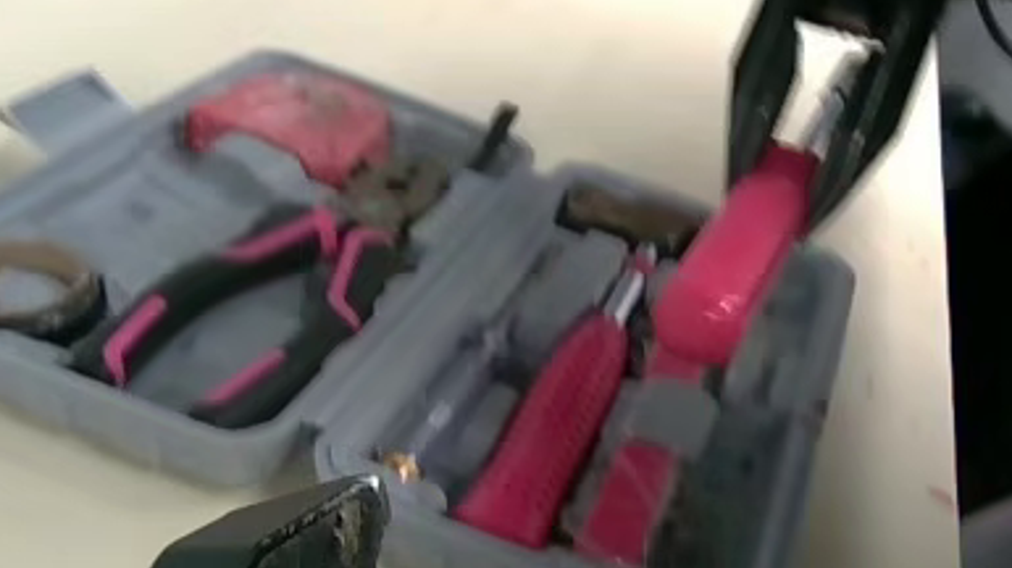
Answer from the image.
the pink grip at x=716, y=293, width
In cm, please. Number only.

2.1

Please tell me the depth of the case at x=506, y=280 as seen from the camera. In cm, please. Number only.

32.8

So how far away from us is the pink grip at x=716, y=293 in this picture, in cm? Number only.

24.6

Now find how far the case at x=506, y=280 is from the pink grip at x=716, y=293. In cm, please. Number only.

10.3

